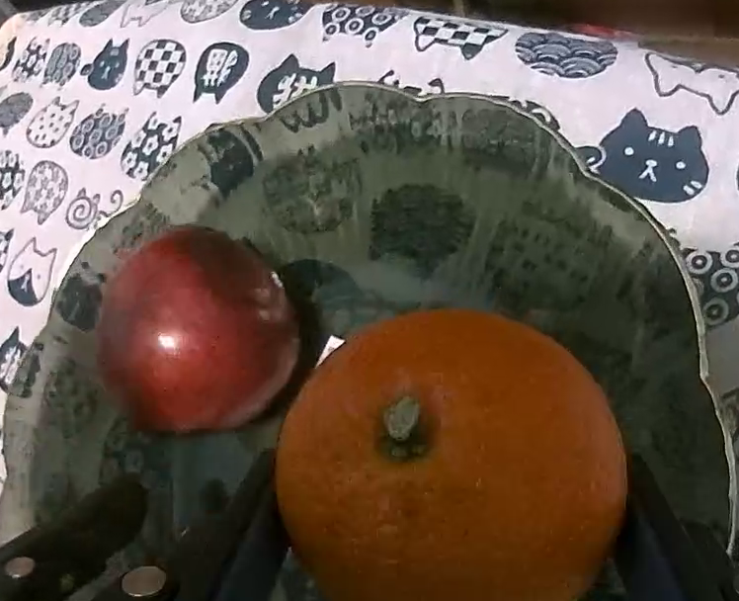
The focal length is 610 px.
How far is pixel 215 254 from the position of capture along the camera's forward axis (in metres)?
0.18

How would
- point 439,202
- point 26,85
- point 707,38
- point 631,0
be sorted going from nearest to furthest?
1. point 439,202
2. point 26,85
3. point 707,38
4. point 631,0

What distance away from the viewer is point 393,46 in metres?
0.25

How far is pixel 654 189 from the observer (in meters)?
0.19

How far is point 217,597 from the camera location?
2.97 inches

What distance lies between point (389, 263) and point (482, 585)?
0.15 meters

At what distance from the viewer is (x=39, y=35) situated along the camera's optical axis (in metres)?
0.38

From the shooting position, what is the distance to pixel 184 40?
0.983 ft

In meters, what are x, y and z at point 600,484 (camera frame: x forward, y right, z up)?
(0.090, 0.037, -0.030)

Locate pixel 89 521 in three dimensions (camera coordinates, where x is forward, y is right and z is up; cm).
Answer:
(13.6, -7.2, -5.5)

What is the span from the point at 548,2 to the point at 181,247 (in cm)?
56.9

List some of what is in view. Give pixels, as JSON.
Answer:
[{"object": "green patterned plate", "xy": [663, 266]}]

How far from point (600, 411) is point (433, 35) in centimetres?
19.3

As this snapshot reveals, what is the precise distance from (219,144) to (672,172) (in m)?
0.18

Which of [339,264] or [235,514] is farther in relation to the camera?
[339,264]

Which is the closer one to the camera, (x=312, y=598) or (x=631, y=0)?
(x=312, y=598)

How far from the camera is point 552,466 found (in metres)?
0.09

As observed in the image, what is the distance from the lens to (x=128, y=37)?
0.32m
